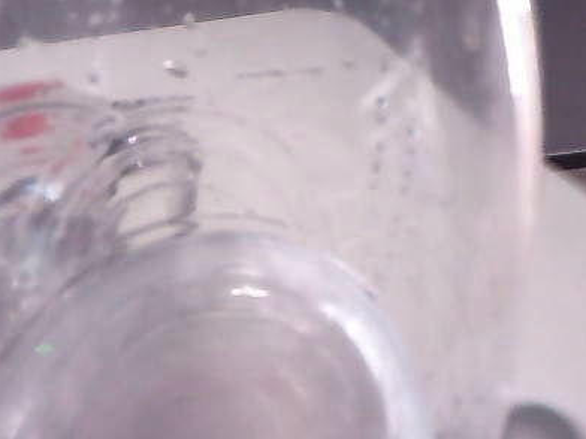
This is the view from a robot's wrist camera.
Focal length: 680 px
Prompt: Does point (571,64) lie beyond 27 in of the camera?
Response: Yes

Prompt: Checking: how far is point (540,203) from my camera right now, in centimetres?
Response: 39.7 cm

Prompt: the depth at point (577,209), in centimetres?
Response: 39.7 cm

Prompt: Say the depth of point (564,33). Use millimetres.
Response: 1450 mm

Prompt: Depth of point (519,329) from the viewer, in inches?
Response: 12.5 in

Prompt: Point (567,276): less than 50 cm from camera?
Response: Yes

